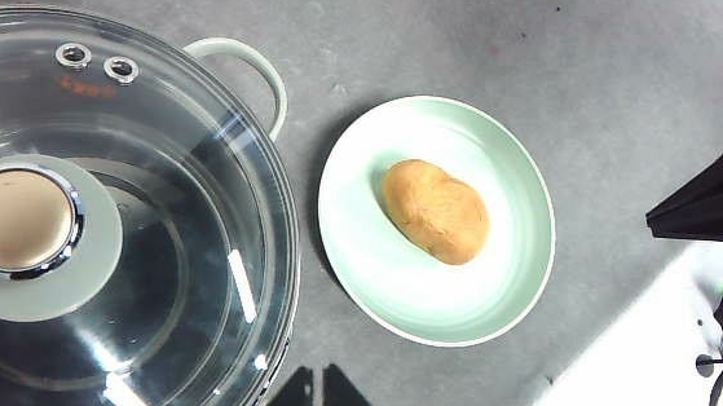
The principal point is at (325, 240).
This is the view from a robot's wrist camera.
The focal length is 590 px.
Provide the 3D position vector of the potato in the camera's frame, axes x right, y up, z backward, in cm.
(8.4, 2.3, -44.5)
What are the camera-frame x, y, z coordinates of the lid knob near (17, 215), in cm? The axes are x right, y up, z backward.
(-11.6, 1.0, -22.2)
